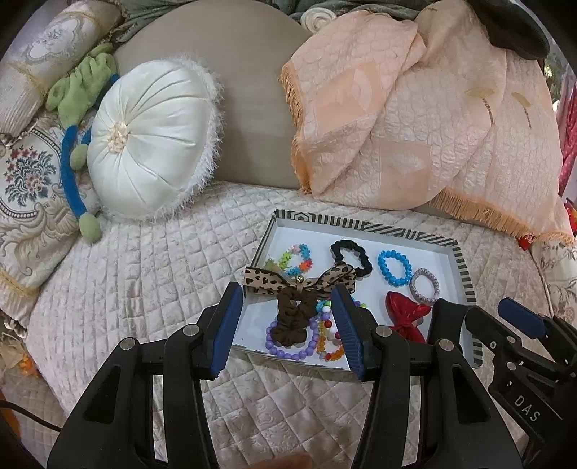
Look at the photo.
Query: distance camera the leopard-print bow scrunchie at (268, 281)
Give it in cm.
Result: Maybe 27.5cm.
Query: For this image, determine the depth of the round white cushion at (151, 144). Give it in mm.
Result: It's about 335mm away.
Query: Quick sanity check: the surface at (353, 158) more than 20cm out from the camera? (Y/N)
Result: Y
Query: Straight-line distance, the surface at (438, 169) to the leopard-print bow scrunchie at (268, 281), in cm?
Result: ~35.5cm
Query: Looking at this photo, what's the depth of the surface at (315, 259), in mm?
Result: Around 336mm.
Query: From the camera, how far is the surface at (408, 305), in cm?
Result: Maybe 25.4cm.
